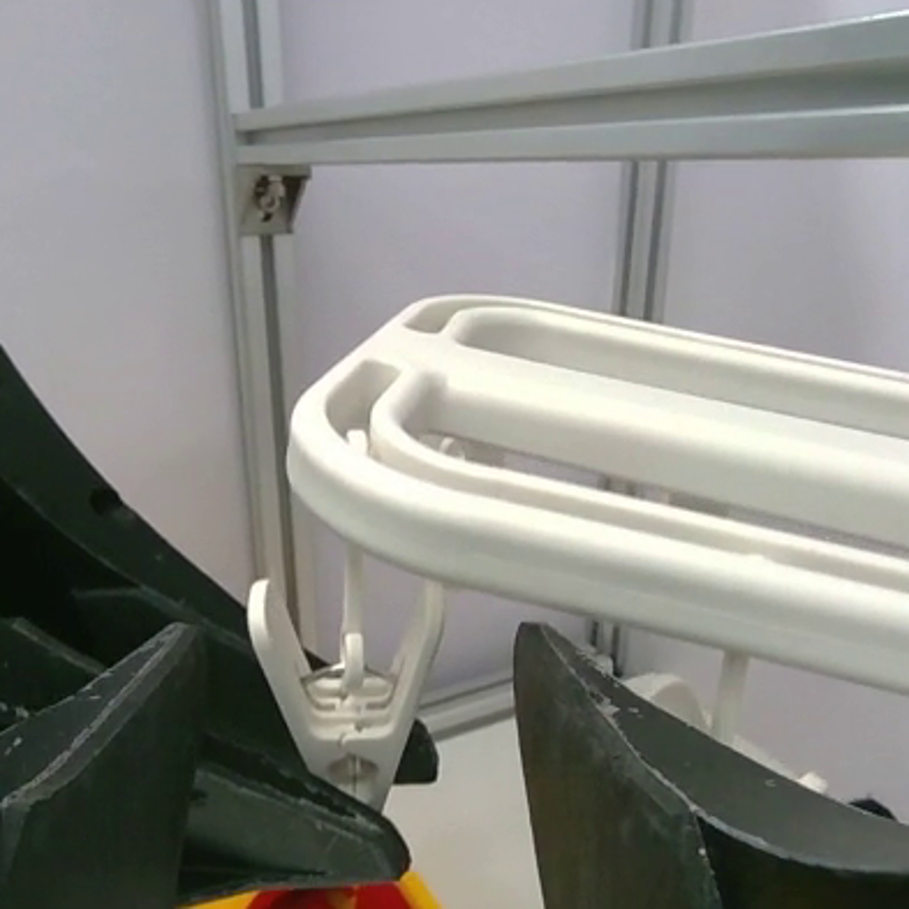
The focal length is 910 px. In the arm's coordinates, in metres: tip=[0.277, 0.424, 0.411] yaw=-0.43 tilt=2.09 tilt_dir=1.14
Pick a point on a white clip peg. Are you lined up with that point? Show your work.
White clip peg: at (348, 715)
Going straight down, the gripper lands at: (357, 797)
Error right in the picture ≈ -0.002 m
Error up in the picture ≈ 0.007 m
Picture right, in the arm's axes = (cos(yaw), sin(yaw)) = (cos(-0.43), sin(-0.43)) = (0.909, -0.417)
Picture up, in the arm's axes = (-sin(yaw), cos(yaw)) = (0.417, 0.909)
Move = error right × picture right + error up × picture up = -0.002 × (0.909, -0.417) + 0.007 × (0.417, 0.909) = (0.001, 0.007) m
Target = tip + move = (0.277, 0.424) + (0.001, 0.007) = (0.278, 0.431) m
Distance to move = √(0.001² + 0.007²) = 0.007 m
Lined up (within 0.02 m)? 0.007 < 0.02, so yes
